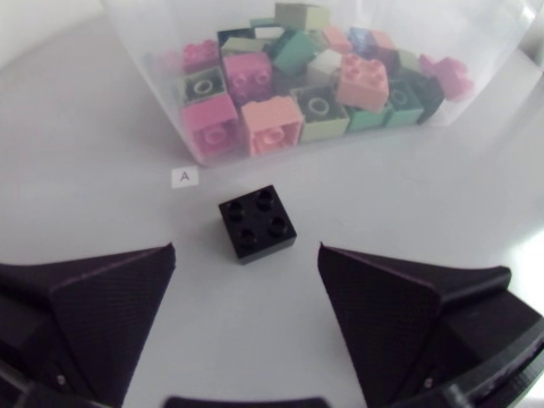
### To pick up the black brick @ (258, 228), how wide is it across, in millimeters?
approximately 32 millimeters

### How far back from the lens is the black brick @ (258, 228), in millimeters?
approximately 127 millimeters

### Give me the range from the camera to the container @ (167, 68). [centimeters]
approximately 9.1 centimeters

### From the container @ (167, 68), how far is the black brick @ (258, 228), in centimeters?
approximately 8.5 centimeters

